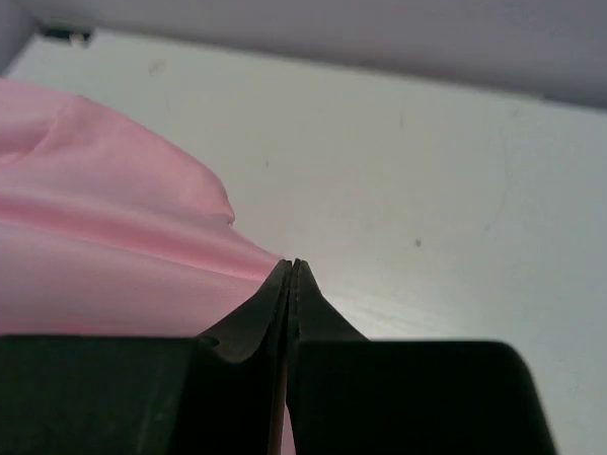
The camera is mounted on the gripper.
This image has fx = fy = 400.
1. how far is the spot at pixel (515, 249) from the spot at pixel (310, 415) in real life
That's roughly 0.418 metres.
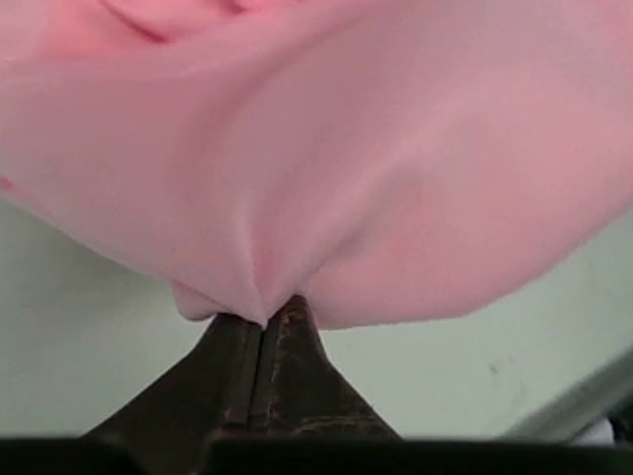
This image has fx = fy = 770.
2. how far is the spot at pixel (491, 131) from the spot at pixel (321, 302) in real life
That's roughly 0.056 metres.
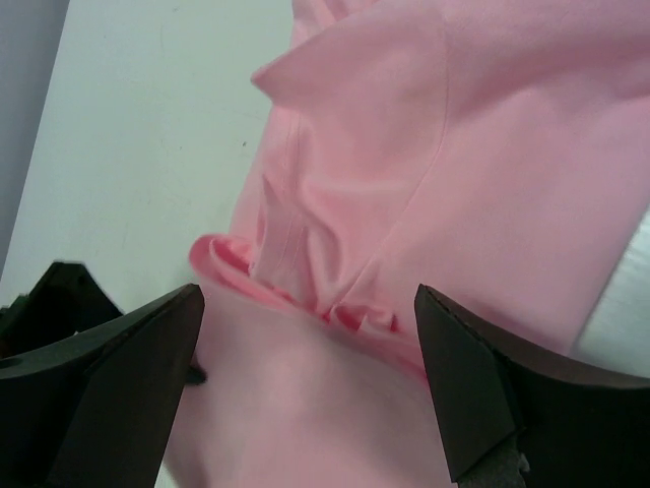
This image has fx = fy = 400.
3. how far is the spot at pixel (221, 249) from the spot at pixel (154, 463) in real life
That's roughly 0.177 metres.
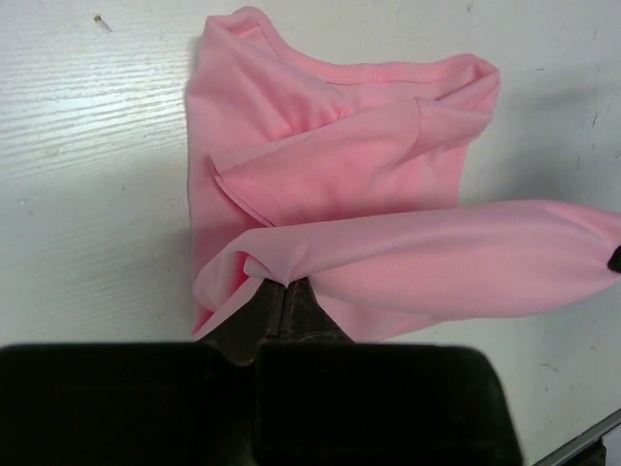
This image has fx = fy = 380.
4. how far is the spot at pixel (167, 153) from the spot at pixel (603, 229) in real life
That's roughly 0.246 metres.
